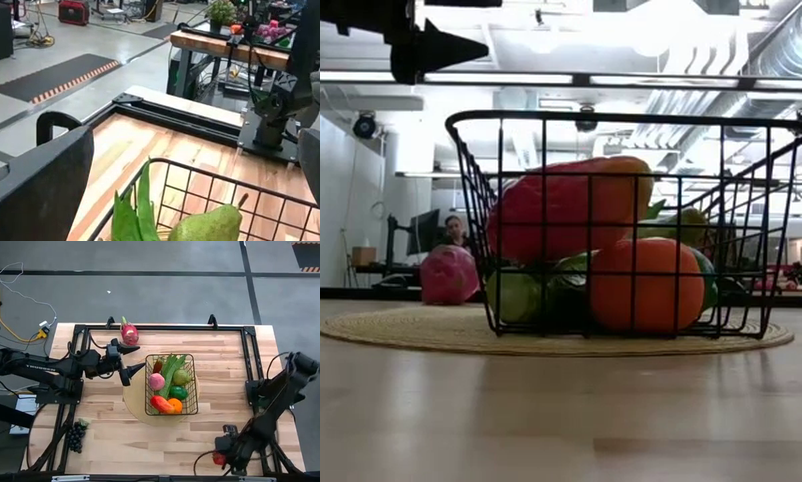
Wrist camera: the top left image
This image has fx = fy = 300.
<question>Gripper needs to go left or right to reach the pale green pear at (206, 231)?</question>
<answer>Right.</answer>
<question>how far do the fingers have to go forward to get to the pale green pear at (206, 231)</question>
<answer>Approximately 6.5 in.</answer>
